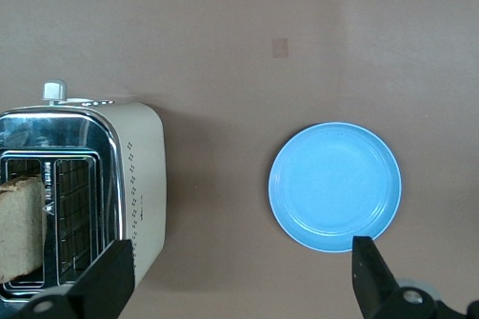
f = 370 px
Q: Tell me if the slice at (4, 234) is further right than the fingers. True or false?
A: false
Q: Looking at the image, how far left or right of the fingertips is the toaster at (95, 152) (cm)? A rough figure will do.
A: Estimate: 17 cm to the left.
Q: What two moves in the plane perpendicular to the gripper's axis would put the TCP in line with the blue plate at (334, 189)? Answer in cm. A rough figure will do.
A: The gripper should go 11 cm to the right and 10 cm down.
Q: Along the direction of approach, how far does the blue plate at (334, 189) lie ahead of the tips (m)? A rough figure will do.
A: 0.40 m from the fingertips.
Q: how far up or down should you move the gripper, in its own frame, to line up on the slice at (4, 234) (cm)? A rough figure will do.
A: The up/down offset of the slice at (4, 234) from the tool axis, in the tool frame, is 9 cm down.
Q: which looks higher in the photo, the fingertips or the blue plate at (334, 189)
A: In the photo, the blue plate at (334, 189) appears higher than the fingertips.
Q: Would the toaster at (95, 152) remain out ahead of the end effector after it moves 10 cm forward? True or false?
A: true
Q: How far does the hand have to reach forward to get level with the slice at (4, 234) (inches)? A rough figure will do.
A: About 8 in.
